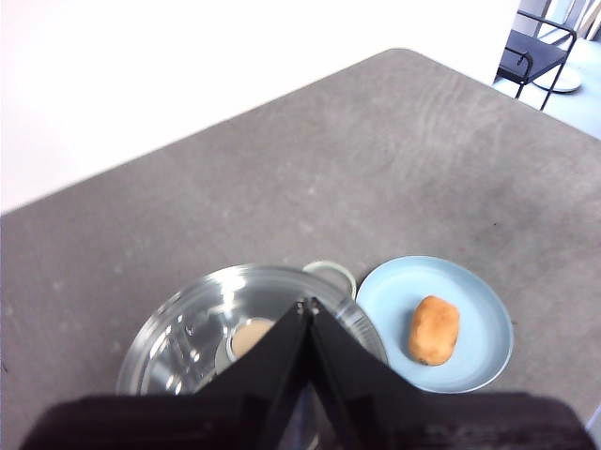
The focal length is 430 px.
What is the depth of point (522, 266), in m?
0.645
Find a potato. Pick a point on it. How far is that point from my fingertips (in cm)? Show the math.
Where the fingertips would meet: pixel (307, 311), depth ≈ 13.3 cm
Potato: pixel (435, 323), depth ≈ 51.5 cm
Forward = object depth - fingertip depth = 51.5 - 13.3 = 38.2 cm
Right of the fingertips ≈ 15.4 cm
Down from the fingertips ≈ 9.2 cm
Total distance = √(forward² + right² + down²) = √(38.2² + 15.4² + 9.2²) = 42.2 cm
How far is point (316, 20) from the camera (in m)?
0.921
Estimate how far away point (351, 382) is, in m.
0.082
